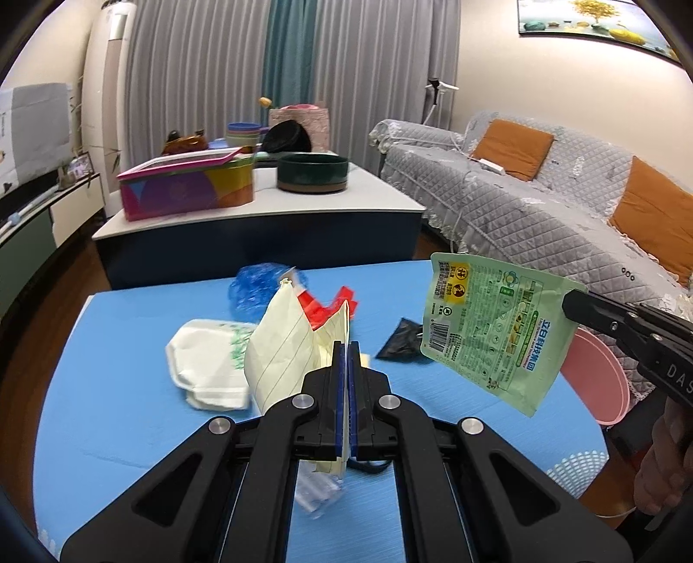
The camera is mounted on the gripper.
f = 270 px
is the green pouch at column 490, row 329 behind the point at column 309, row 295 depth-wise no
Report the depth value at the black scrap at column 401, row 347. Give it in inches. 11.5
Work out how far the point at column 492, row 272 is from the camera's viewpoint. Give it in inches. 6.5
the camera and the cream lined paper at column 282, row 342 less than 2.9 inches apart? no
How far does the camera sit from the white bag at column 208, row 364 in inches? 8.6
The blue wrap at column 256, row 286 or the grey sofa at column 542, row 208: which one is nearer the camera? blue wrap
